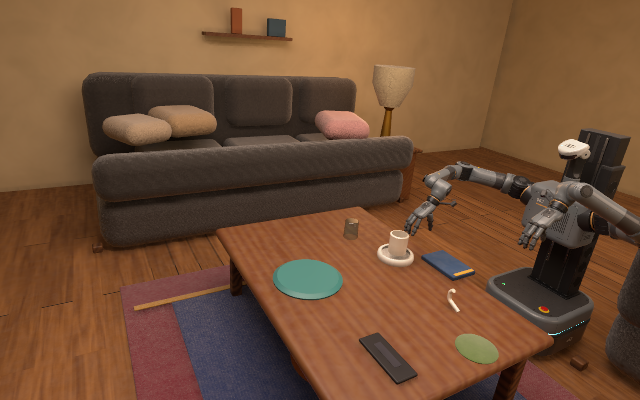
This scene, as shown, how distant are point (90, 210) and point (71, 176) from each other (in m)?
0.646

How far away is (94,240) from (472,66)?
4984mm

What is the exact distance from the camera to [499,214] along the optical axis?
3737 millimetres

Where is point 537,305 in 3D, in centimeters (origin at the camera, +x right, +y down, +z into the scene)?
(109.1, 52.9, 201.4)

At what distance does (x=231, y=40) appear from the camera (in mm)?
3831

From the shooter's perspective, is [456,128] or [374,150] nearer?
[374,150]

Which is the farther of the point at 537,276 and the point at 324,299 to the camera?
the point at 537,276

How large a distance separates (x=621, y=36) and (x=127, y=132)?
5.124 m

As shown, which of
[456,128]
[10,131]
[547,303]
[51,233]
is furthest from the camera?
[456,128]

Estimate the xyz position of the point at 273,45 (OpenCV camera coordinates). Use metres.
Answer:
(-0.468, -1.556, 4.043)

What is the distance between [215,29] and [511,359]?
3556 millimetres

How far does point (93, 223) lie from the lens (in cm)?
299.3

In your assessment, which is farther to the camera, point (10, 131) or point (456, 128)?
point (456, 128)

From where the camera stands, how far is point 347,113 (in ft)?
11.576

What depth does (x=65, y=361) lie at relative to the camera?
178.5 cm

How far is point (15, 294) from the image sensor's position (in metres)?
2.180

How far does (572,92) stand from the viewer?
4.960m

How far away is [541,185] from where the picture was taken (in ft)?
6.380

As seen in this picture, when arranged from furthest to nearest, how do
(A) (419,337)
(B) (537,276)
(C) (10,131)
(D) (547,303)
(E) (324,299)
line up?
(C) (10,131), (B) (537,276), (D) (547,303), (E) (324,299), (A) (419,337)

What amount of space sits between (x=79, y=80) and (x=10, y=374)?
250.8 centimetres

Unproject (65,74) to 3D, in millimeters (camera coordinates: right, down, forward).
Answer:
(-2093, -1032, 3301)

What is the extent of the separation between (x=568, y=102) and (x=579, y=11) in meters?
1.053

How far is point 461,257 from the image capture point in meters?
2.925
